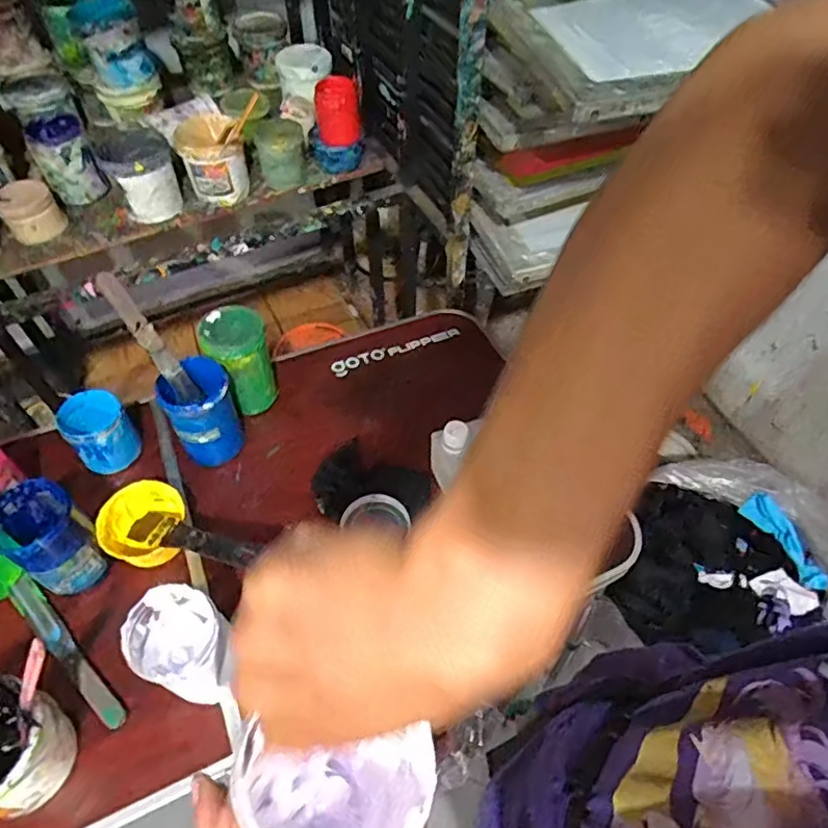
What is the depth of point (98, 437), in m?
0.850
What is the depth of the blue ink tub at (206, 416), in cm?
90.5
